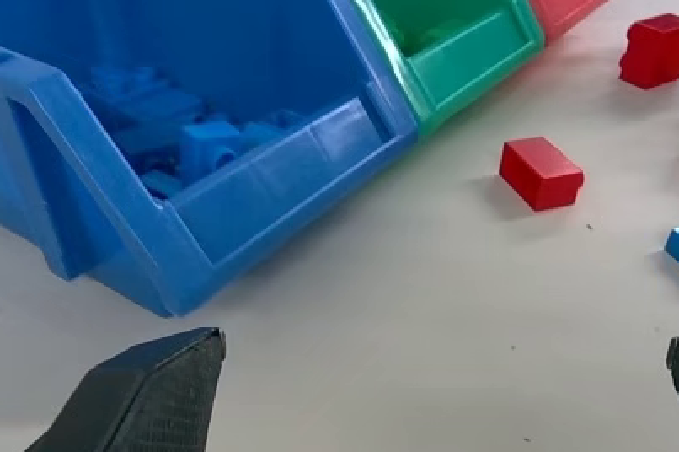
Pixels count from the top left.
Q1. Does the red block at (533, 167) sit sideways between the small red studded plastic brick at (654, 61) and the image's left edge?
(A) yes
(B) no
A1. (A) yes

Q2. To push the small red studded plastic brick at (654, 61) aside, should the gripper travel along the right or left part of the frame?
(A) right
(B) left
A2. (A) right

